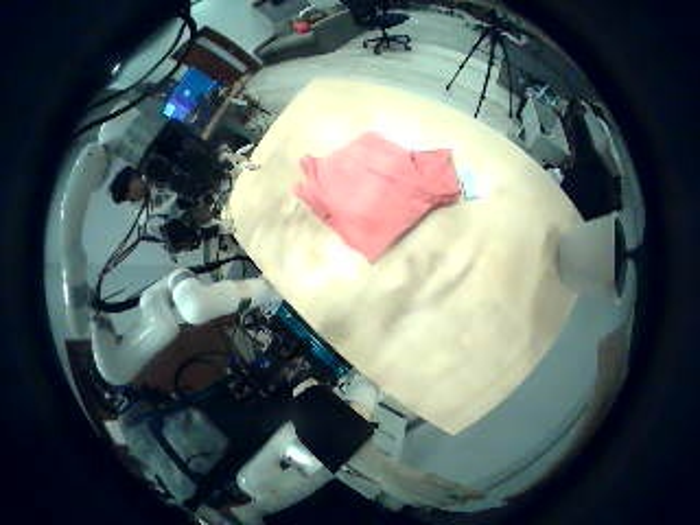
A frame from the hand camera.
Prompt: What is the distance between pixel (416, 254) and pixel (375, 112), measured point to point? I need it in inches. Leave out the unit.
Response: 17.2

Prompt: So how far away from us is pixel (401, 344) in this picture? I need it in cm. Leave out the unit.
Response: 36.0

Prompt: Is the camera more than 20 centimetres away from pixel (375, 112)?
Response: yes

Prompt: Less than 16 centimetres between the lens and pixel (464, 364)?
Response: no

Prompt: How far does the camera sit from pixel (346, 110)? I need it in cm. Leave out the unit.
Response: 42.0

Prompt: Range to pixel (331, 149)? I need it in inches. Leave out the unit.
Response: 17.1

